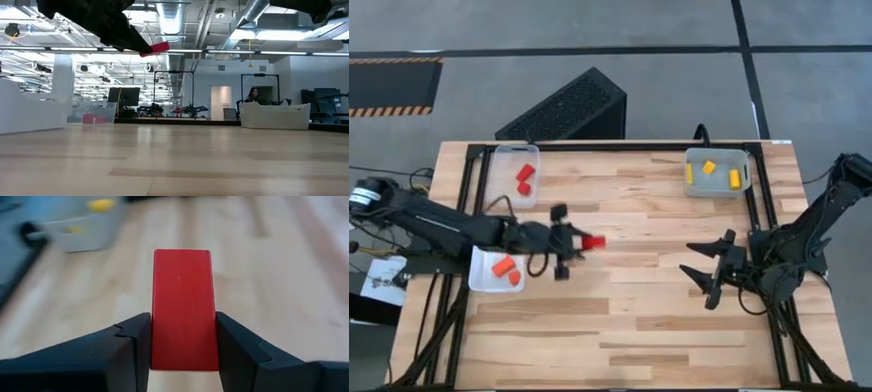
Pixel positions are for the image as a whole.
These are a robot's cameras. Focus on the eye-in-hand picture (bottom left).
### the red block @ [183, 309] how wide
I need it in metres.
0.029 m.

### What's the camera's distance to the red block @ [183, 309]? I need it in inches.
3.9 in.

